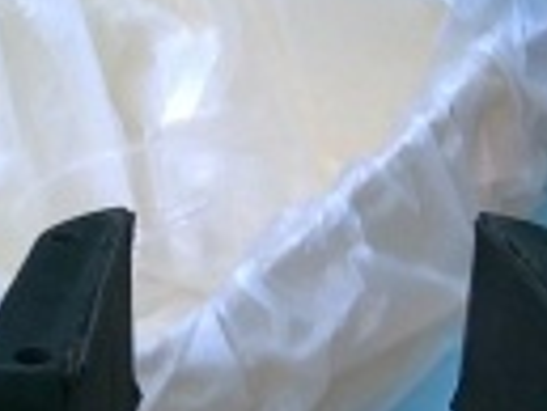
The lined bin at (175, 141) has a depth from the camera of 12.5 inches.
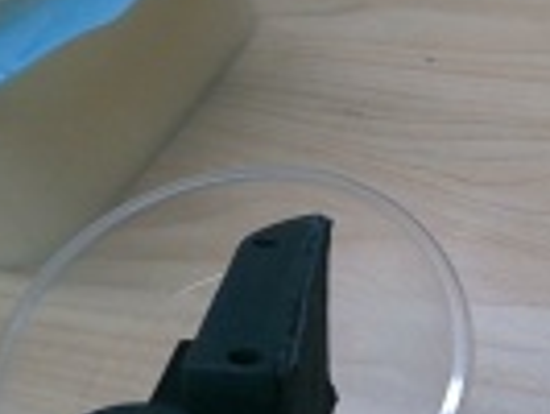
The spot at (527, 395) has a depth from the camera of 8.3 inches.
